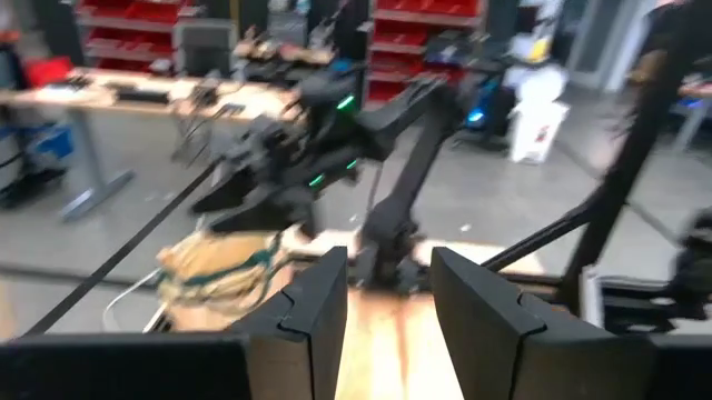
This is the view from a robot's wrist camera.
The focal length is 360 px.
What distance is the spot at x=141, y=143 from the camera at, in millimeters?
3498 millimeters
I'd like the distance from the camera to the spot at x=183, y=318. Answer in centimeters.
54.6 centimeters
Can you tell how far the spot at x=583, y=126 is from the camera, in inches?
199.3 inches
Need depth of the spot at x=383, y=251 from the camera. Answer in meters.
0.697 meters
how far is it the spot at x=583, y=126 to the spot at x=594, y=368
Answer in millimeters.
6033 millimeters
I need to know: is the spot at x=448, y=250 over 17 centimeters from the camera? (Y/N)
N
